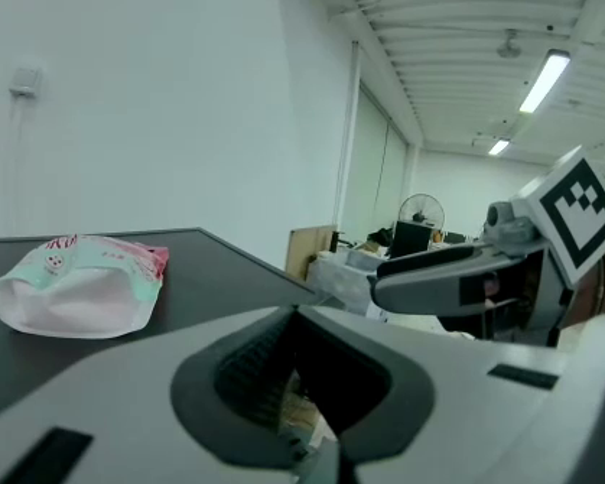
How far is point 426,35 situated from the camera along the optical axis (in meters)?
1.357

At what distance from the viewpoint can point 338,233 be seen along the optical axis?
1768 mm

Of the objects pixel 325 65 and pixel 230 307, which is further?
pixel 325 65

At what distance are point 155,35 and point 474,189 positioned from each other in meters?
5.635

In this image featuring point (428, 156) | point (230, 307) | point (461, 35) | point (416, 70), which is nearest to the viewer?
point (230, 307)

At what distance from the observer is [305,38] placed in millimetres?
995

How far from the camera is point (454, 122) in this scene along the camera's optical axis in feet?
10.382

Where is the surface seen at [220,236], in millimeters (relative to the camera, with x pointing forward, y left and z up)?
(986, 386, 20)

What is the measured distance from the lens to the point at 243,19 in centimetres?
65.5

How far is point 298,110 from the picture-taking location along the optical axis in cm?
115.1

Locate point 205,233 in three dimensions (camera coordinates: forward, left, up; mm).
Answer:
(580, 271, 18)

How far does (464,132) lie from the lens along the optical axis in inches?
136.89

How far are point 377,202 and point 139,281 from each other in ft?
11.825

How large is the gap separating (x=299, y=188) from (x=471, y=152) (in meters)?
4.799

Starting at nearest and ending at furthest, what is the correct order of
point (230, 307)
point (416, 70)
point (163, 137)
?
point (230, 307), point (163, 137), point (416, 70)

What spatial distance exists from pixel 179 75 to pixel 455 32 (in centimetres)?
236.3

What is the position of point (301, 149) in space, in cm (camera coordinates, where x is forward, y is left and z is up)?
(127.3, 0.5, 57.6)

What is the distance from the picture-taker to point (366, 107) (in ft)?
7.452

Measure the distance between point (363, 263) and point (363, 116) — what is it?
5.672 ft

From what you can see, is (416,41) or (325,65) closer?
(325,65)

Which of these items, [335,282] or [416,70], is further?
[416,70]

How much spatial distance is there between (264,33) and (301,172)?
838 mm

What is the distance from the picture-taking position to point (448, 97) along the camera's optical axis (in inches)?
95.72
